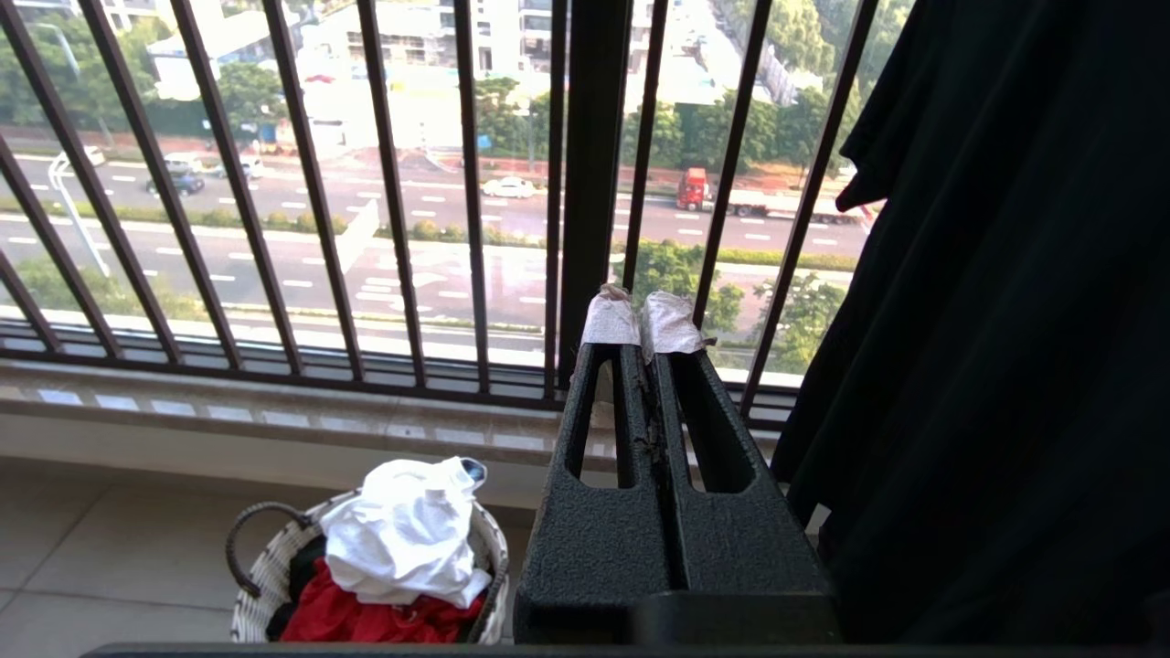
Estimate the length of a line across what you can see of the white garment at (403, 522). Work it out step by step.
Real size: about 20.8 cm
Endpoints: (401, 459), (407, 603)
Apparent size = sqrt((407 - 401)^2 + (603 - 459)^2) = 144 px
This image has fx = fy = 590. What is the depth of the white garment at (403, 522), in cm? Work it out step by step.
Distance = focal length * real size / apparent size = 590 * 20.8 / 144 = 85.2 cm
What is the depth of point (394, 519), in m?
0.817
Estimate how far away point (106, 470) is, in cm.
138.4
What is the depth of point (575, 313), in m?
1.090
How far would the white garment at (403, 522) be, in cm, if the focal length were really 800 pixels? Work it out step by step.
Distance = focal length * real size / apparent size = 800 * 20.8 / 144 = 115.6 cm
